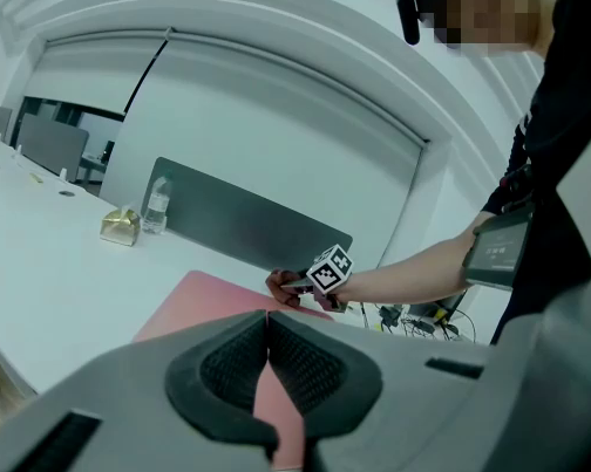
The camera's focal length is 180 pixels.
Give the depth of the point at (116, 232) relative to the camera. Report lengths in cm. 32
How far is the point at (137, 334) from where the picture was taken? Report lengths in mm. 179
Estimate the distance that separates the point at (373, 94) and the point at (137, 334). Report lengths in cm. 134
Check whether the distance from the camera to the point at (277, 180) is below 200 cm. Yes
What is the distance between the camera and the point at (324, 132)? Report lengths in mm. 863
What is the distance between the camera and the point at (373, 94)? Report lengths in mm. 817
